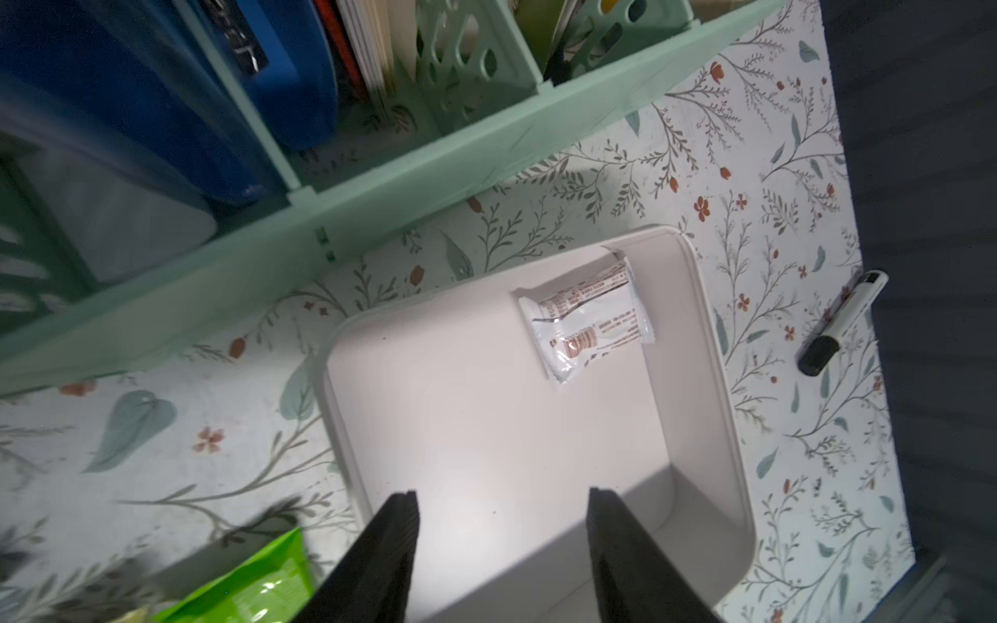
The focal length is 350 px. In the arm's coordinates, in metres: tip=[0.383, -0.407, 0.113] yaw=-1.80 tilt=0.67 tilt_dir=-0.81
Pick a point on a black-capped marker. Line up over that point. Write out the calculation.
Black-capped marker: pixel (841, 323)
Going straight down, the gripper lands at: (427, 430)
Error right in the picture ≈ 0.358 m
Error up in the picture ≈ 0.055 m
Picture right, in the arm's axes = (cos(yaw), sin(yaw)) = (cos(-1.80), sin(-1.80)) = (-0.227, -0.974)
Picture up, in the arm's axes = (-sin(yaw), cos(yaw)) = (0.974, -0.227)
Move = error right * picture right + error up * picture up = 0.358 * (-0.227, -0.974) + 0.055 * (0.974, -0.227) = (-0.028, -0.361) m
New position = tip + move = (0.383, -0.407) + (-0.028, -0.361) = (0.355, -0.768) m
Length of the move = sqrt((-0.028)^2 + (-0.361)^2) = 0.362 m
Lined up already (within 0.02 m)? 0.362 >= 0.02, so no
